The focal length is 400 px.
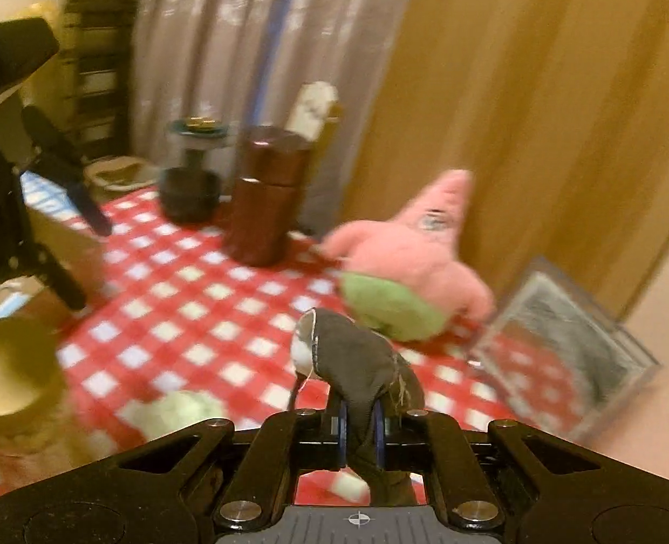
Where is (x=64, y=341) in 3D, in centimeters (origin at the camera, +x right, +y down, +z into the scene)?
(-31.0, 7.4, 38.2)

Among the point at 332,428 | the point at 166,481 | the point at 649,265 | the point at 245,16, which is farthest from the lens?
the point at 245,16

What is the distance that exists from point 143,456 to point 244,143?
536 mm

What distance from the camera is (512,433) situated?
0.083 meters

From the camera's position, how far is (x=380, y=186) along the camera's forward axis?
637 mm

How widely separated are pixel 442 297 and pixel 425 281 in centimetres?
3.2

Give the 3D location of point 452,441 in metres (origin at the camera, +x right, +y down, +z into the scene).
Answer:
(0.026, 0.038, 0.082)

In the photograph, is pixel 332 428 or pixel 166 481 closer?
pixel 166 481

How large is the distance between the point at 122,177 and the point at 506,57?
2.029m

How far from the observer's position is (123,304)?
46.3 centimetres

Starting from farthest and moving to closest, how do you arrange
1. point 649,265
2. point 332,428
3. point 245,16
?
point 245,16, point 649,265, point 332,428

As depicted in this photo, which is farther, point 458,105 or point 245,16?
point 245,16

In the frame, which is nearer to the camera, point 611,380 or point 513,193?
point 611,380

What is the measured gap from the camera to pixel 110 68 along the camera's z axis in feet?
5.989

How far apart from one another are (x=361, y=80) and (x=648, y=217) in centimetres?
121.4

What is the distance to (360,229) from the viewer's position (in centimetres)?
55.1

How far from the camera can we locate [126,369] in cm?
38.5

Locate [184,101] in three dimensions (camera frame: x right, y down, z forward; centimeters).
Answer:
(-74.2, -84.3, 177.3)

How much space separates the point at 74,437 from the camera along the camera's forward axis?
240 mm

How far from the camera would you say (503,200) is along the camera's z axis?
559mm

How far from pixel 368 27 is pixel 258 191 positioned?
3.728ft

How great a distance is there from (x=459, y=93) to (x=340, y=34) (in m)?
1.066

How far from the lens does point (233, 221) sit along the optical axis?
1.943ft
